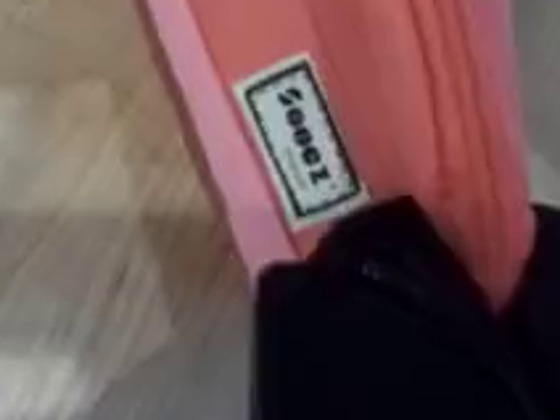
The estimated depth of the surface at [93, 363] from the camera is 24.1 cm.
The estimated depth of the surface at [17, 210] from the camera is 24.1 cm.
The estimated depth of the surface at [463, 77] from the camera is 17.9 cm.
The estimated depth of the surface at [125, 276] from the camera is 24.6 cm.
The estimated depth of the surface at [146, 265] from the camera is 24.7 cm.
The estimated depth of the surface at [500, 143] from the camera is 17.9 cm.
